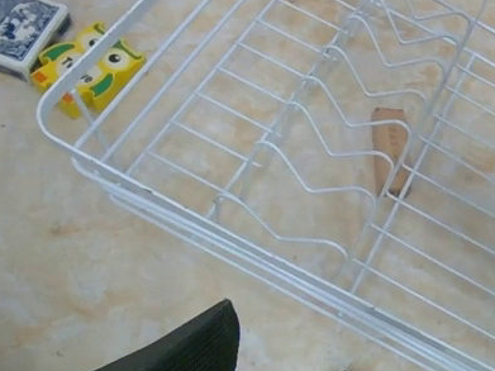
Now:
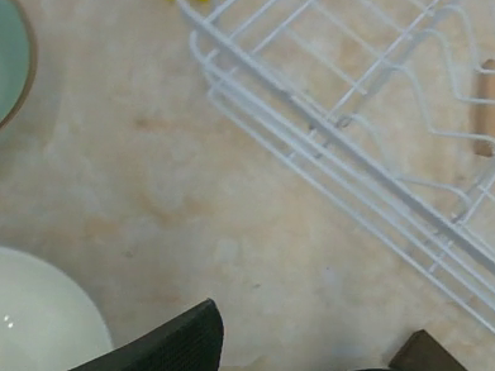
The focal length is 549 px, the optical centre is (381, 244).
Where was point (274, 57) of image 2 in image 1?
[171, 148]
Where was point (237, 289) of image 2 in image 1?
hidden
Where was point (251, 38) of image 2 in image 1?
[143, 136]
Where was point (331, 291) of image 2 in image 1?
[254, 351]
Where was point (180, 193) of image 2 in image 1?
[100, 288]
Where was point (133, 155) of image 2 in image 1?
[52, 262]
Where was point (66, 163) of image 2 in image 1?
out of view
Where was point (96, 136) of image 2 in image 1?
[16, 251]
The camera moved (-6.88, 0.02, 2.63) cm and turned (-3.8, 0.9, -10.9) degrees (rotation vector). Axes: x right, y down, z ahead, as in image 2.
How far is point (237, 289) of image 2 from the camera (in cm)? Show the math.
Same point in image 1: hidden, so can't triangulate
Depth by eye ~ 32.4 cm
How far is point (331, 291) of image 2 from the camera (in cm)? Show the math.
Same point in image 1: (254, 351)
Lens distortion: small
Without the rotation = (254, 351) rotated by (3.8, -0.9, 10.9) degrees = (232, 288)
Parallax in x = 232 - 331 = -99 px
Pixels from centre = 232 - 381 = -149 px
Depth = (focal length * move right - pixels from centre * move ahead) / parallax = (549 * (-6.88) - (-149) * 2.63) / (-99) = (-3777.12 - (-391.87)) / (-99) = -3385.25 / (-99) = 34.2 cm
